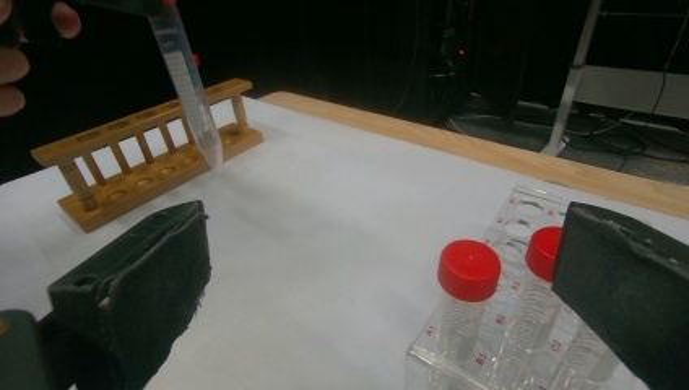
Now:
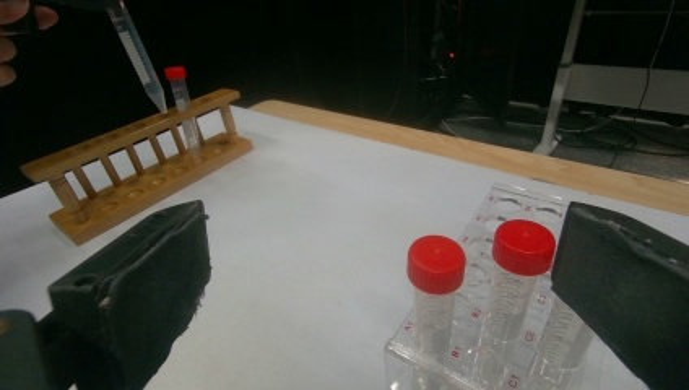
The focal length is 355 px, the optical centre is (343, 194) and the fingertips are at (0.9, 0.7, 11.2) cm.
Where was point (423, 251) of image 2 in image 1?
[456, 256]
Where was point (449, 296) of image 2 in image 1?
[480, 303]
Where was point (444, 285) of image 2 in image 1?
[478, 292]
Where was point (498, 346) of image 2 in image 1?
[522, 355]
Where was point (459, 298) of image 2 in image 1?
[480, 303]
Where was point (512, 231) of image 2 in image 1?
[547, 238]
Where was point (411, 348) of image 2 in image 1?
[434, 353]
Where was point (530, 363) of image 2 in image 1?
[555, 373]
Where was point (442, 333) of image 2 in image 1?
[468, 341]
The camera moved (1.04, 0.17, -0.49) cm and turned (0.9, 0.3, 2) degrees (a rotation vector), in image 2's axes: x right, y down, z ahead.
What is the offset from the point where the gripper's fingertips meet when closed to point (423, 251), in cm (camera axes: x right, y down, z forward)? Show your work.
In image 1: (456, 256)
Lens distortion: small
Without the rotation = (456, 256) rotated by (-0.9, -0.3, -2) degrees = (456, 258)
Shift in x = 456 − 423 = 33 px
Pixels from centre = 456 − 343 = 113 px
Depth = (focal length × move right − pixels from centre × move ahead) / shift = (355 × 1.04 − 113 × (-0.49)) / 33 = (369.2 − (-55.37)) / 33 = 424.57 / 33 = 12.9 cm
Right of the camera = (x − centre x) × depth / focal length = (423 − 343) × 12.9 / 355 = 2.9 cm
Down from the camera = (y − centre y) × depth / focal length = (251 − 194) × 12.9 / 355 = 2.1 cm
Offset = (right, down, depth) − fingertips = (2.9, 2.1, 12.9) − (0.9, 0.7, 11.2) = (2.0, 1.4, 1.7) cm
Between the fingers? no
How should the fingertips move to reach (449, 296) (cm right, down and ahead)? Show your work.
In image 1: (480, 303)
Lens distortion: small
Without the rotation = (480, 303) rotated by (-0.9, -0.3, -2) degrees = (482, 304)
Shift in x = 482 − 449 = 33 px
Pixels from centre = 482 − 343 = 139 px
Depth = (focal length × move right − pixels from centre × move ahead) / shift = (355 × 1.04 − 139 × (-0.49)) / 33 = (369.2 − (-68.11)) / 33 = 437.31 / 33 = 13.3 cm
Right of the camera = (x − centre x) × depth / focal length = (449 − 343) × 13.3 / 355 = 4.0 cm
Down from the camera = (y − centre y) × depth / focal length = (296 − 194) × 13.3 / 355 = 3.8 cm
Offset = (right, down, depth) − fingertips = (4.0, 3.8, 13.3) − (0.9, 0.7, 11.2) = (3.1, 3.1, 2.1) cm
Between the fingers? no
